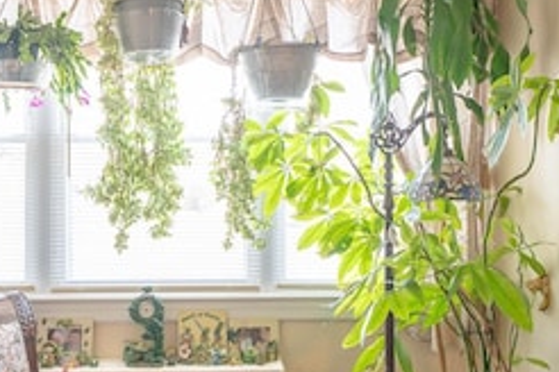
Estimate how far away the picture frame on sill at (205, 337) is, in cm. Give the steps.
Opposite edges: (176, 337), (228, 337)
True span ≈ 21.7 cm
Span in the image = 228 − 176 = 52 px
Focal length ≈ 630 px
Distance = focal length × true span ÷ span in the image = 630 × 21.7 ÷ 52 = 262.9 cm
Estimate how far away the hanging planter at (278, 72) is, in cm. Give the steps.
Opposite edges: (238, 58), (317, 58)
True span ≈ 25.9 cm
Span in the image = 317 − 238 = 79 px
Distance = focal length × true span ÷ span in the image = 630 × 25.9 ÷ 79 = 206.5 cm
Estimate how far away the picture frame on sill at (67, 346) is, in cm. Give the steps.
Opposite edges: (38, 343), (93, 343)
True span ≈ 23.0 cm
Span in the image = 93 − 38 = 55 px
Distance = focal length × true span ÷ span in the image = 630 × 23.0 ÷ 55 = 263.5 cm
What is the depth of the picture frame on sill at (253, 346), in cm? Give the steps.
Opposite edges: (227, 344), (279, 344)
True span ≈ 21.7 cm
Span in the image = 279 − 227 = 52 px
Distance = focal length × true span ÷ span in the image = 630 × 21.7 ÷ 52 = 262.9 cm
